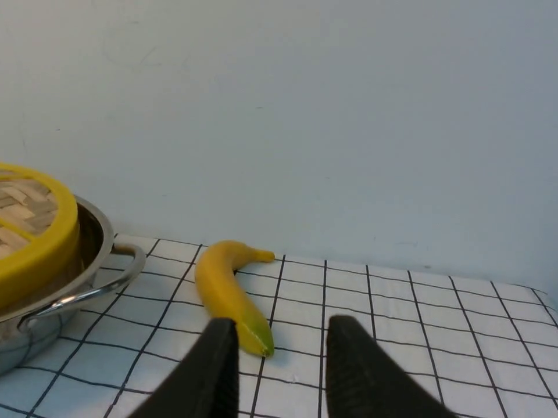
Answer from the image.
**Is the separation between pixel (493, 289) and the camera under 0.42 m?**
no

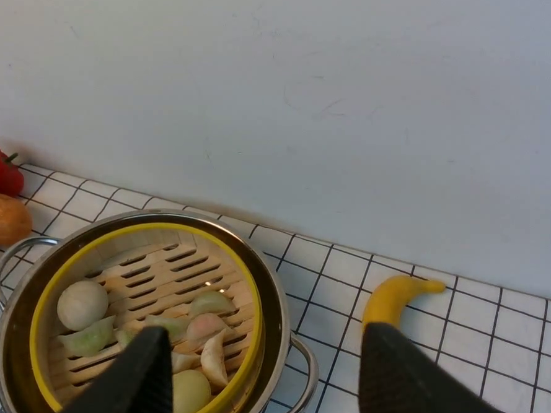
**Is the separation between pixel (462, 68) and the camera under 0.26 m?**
no

